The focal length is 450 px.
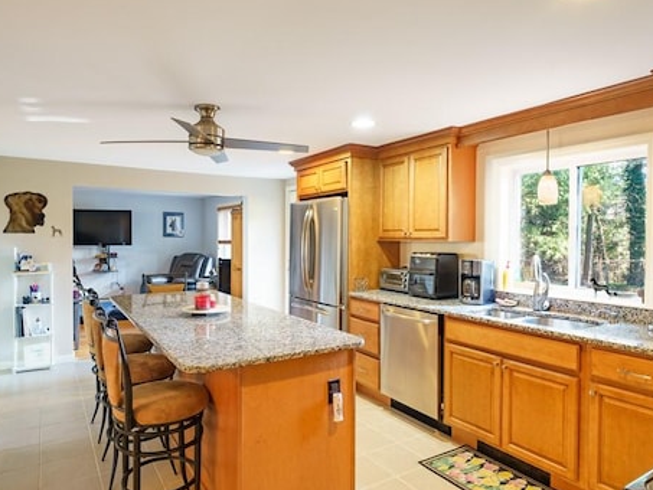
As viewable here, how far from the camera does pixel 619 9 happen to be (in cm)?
177

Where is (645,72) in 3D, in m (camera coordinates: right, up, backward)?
(1.65, 0.89, -2.45)

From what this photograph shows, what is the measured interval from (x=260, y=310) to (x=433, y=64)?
1.86 m

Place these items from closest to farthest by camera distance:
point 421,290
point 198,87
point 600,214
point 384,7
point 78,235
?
point 384,7 < point 198,87 < point 600,214 < point 421,290 < point 78,235

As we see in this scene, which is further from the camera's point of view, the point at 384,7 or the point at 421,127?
the point at 421,127

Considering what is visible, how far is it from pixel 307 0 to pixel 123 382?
184cm

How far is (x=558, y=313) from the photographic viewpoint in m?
3.18

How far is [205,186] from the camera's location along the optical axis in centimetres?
592

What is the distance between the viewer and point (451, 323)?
3201 millimetres

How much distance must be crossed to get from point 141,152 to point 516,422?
393 cm

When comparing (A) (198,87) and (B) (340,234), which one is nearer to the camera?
(A) (198,87)

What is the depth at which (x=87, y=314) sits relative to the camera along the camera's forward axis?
283 cm

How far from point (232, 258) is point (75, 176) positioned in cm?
291

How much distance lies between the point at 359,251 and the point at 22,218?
362cm

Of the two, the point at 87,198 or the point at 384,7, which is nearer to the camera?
the point at 384,7

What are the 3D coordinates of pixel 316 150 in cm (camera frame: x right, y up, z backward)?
(-11, 94, -451)

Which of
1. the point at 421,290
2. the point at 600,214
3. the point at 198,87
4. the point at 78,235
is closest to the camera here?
the point at 198,87

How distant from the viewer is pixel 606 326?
273cm

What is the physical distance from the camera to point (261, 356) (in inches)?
74.9

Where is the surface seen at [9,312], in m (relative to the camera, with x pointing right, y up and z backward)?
(-3.38, -0.71, -4.66)

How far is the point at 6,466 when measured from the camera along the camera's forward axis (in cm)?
271

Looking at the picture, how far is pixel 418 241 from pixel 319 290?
1.06 meters

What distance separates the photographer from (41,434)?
317 centimetres
